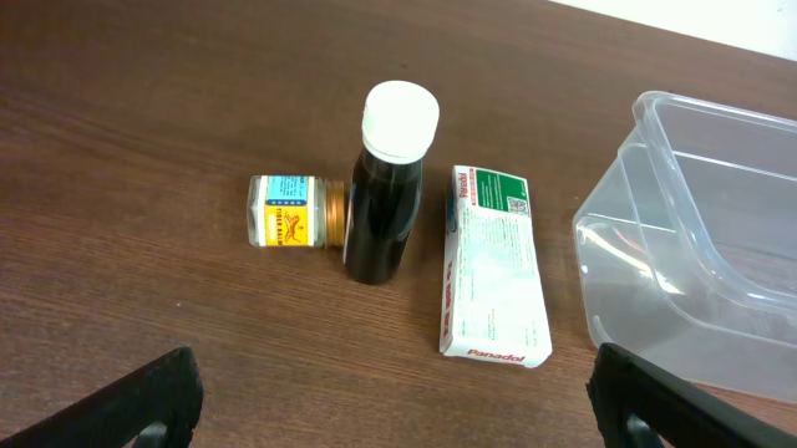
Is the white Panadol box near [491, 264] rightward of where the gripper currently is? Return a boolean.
true
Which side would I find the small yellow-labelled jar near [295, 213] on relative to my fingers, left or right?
Left, as far as I can tell.
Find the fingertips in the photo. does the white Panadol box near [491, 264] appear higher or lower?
In the photo, the white Panadol box near [491, 264] appears higher than the fingertips.
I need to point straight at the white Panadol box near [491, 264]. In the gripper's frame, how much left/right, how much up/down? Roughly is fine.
Move 5 centimetres to the right and 5 centimetres down.
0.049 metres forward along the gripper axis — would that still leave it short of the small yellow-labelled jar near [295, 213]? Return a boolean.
true
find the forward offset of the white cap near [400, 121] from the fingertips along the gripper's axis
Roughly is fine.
Roughly 9 centimetres ahead of the tips.
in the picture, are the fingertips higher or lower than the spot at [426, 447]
The fingertips are higher in the picture.
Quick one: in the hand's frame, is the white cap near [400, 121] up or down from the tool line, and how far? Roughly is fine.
In the gripper frame, the vertical correction needed to align with the white cap near [400, 121] is 4 centimetres up.
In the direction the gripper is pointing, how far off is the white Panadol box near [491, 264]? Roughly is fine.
About 12 centimetres.
